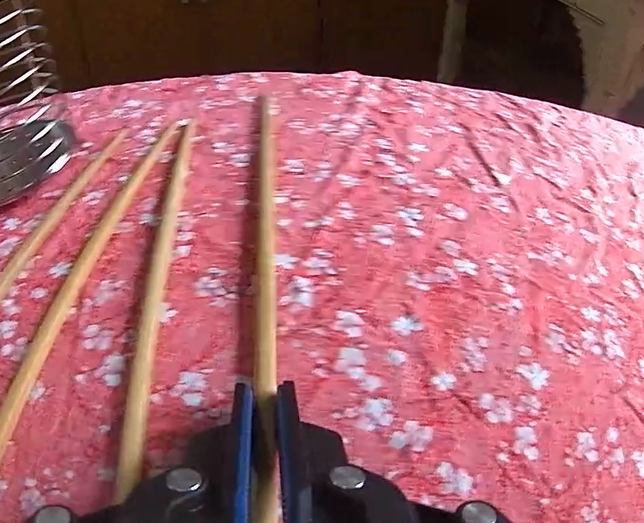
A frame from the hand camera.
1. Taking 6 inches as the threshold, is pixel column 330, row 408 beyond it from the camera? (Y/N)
N
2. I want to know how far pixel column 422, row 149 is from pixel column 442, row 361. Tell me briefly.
Somewhere around 5.6 inches.
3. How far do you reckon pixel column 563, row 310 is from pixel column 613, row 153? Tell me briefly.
Just about 8.9 inches.
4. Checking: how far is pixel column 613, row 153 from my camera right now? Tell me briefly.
Roughly 11.7 inches.
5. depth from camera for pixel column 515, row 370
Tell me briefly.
About 5.7 inches from the camera.
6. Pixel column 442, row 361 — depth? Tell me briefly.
Roughly 5.7 inches.
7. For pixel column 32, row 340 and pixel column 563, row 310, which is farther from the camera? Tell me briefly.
That would be pixel column 563, row 310.
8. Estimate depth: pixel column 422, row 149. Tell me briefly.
About 9.6 inches from the camera.
